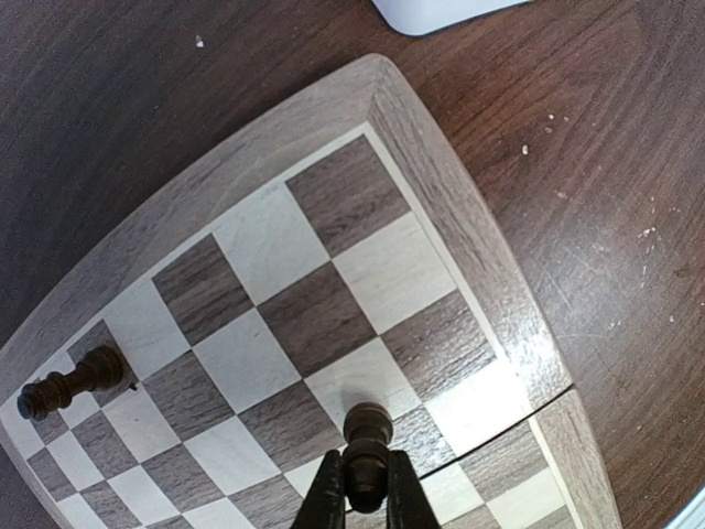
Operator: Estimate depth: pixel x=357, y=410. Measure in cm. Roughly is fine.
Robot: 12 centimeters
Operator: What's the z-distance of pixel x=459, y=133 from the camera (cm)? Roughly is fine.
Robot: 14 centimeters
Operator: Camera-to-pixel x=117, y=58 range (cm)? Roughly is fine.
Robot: 14 centimeters
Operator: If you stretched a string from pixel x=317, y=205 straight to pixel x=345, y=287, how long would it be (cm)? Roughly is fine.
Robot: 3 centimeters
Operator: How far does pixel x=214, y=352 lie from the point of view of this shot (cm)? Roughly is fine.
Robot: 12 centimeters
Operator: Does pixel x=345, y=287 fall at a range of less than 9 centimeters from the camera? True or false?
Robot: false
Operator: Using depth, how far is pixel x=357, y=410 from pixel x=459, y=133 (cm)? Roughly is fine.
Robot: 11 centimeters
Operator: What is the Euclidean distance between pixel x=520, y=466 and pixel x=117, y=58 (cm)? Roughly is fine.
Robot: 26 centimeters
